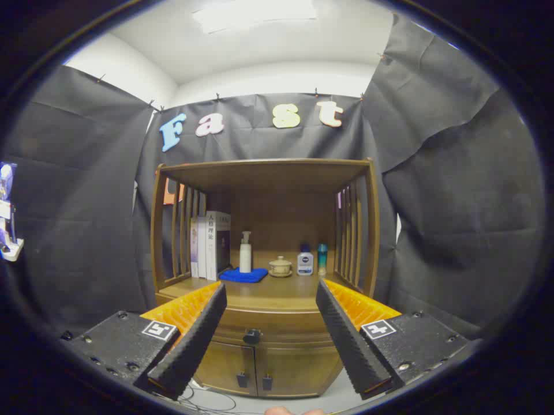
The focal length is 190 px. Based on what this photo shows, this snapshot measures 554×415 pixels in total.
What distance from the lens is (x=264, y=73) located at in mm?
1475

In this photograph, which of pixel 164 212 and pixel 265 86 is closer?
pixel 164 212

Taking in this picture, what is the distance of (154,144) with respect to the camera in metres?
1.133

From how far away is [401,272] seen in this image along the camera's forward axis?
77.3 centimetres

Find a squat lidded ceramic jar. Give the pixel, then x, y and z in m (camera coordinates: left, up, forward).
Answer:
(280,266), at (-0.012, -0.241, 0.632)

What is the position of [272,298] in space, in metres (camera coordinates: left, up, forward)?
(0.010, -0.275, 0.436)

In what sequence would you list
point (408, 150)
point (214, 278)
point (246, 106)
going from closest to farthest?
1. point (214, 278)
2. point (408, 150)
3. point (246, 106)

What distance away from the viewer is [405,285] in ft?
2.293

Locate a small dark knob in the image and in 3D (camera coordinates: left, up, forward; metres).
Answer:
(252, 336), at (0.056, -0.352, 0.334)

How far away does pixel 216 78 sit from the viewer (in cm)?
150.4

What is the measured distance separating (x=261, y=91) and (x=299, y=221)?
57.72 inches

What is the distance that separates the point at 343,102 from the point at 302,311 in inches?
64.31

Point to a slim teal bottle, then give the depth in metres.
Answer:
[322,259], 0.689 metres

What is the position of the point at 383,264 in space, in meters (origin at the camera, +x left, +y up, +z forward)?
(-0.626, -0.378, 0.910)

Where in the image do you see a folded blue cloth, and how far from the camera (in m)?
[241,277], 0.579 m

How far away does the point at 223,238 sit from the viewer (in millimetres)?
654

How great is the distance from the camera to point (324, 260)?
0.688m

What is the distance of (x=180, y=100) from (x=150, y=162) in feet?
3.260

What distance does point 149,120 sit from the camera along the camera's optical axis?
112.5 centimetres

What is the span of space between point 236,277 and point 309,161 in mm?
473

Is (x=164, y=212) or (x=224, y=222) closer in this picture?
(x=224, y=222)
